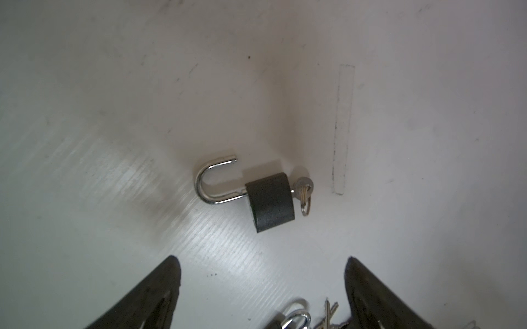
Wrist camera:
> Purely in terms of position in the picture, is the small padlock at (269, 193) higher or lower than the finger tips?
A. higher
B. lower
A
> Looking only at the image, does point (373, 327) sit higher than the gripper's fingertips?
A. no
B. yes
A
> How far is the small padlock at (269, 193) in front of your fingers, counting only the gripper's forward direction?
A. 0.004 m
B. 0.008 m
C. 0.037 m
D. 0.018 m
C
